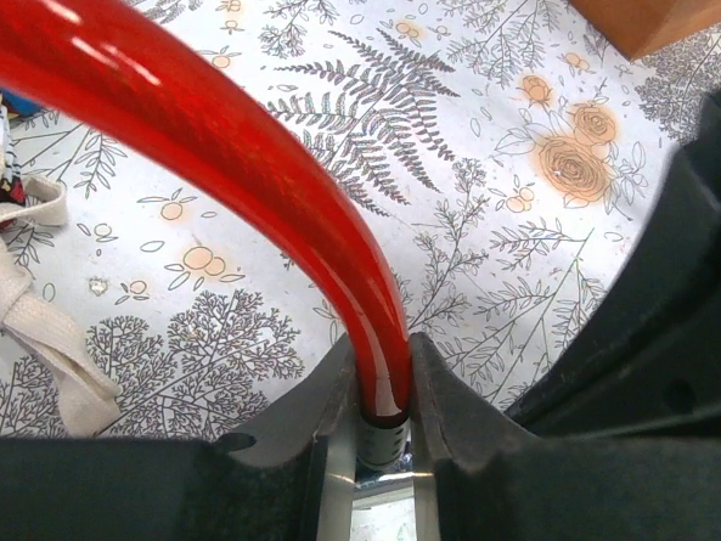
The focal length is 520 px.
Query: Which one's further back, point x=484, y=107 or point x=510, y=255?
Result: Point x=484, y=107.
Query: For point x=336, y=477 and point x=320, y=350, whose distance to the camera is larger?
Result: Point x=320, y=350.
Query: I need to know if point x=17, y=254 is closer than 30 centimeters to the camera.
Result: Yes.
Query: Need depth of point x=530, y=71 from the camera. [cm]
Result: 30.2 centimeters.
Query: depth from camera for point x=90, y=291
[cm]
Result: 19.7 centimeters.
